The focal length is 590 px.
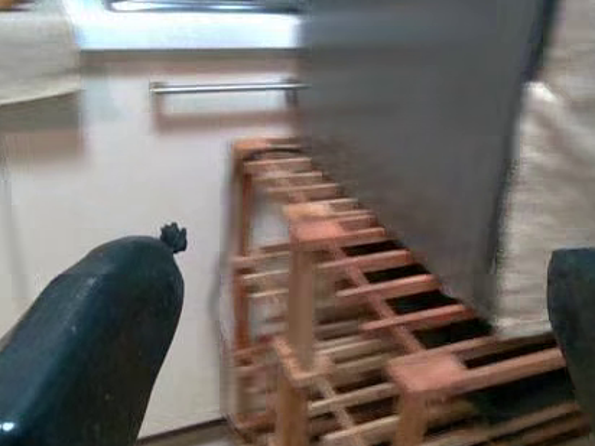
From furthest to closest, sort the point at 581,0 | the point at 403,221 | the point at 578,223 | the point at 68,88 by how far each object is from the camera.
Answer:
the point at 68,88 > the point at 403,221 > the point at 578,223 > the point at 581,0

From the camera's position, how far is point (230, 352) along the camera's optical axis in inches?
37.21

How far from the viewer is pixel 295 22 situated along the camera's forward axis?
0.749 meters

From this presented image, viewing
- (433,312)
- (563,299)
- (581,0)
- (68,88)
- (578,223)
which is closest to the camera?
(563,299)

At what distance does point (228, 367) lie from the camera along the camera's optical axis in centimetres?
96.4

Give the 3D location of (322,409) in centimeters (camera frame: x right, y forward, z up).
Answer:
(2.7, 63.6, -20.0)

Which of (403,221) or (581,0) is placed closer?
(581,0)

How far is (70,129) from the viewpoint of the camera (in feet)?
2.330

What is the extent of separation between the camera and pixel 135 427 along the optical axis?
0.085m

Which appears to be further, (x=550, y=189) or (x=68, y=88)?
(x=68, y=88)

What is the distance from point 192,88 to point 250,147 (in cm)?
10.7

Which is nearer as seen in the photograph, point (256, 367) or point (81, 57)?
point (81, 57)

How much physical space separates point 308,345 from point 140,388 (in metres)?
0.580

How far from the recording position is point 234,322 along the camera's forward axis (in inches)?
36.20

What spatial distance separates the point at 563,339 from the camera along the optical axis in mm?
95

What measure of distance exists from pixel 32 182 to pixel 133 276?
709 millimetres

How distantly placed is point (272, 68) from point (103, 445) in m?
0.735

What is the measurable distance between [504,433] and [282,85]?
49.4 centimetres

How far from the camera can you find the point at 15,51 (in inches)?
24.77

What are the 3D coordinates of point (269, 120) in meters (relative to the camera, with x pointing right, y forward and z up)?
(-0.038, 0.804, 0.140)

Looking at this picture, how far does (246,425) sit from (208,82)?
0.562 metres

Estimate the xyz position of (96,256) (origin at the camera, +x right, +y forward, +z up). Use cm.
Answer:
(-2.9, 8.5, -0.5)

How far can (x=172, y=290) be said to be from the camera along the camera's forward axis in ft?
0.314
